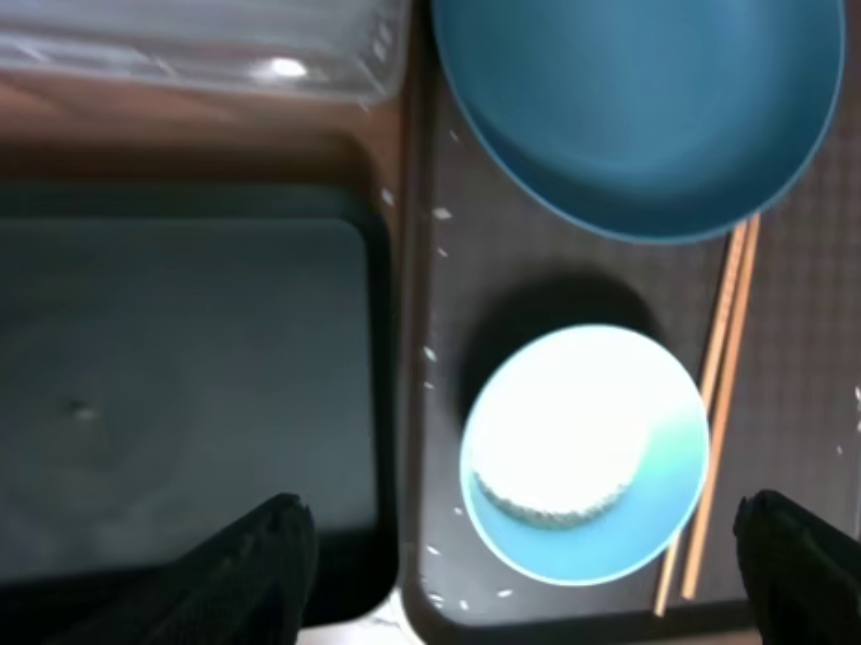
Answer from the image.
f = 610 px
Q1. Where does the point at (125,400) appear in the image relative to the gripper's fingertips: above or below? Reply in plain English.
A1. In the image, the point at (125,400) is above the gripper's fingertips.

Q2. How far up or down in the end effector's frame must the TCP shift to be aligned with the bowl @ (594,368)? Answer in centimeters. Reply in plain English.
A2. The up/down move of the end effector in its own frame that lines it up with the bowl @ (594,368) is 8.8 cm down.

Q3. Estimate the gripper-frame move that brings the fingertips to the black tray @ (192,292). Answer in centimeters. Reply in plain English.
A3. Go 14.7 cm to the left, 3.8 cm down and 17.4 cm forward.

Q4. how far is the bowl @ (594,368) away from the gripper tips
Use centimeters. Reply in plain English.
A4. 21.4 cm away.

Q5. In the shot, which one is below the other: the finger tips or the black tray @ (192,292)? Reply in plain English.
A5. The finger tips appear below the black tray @ (192,292) in the shot.

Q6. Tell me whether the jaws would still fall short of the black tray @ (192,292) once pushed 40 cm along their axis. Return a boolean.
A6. false

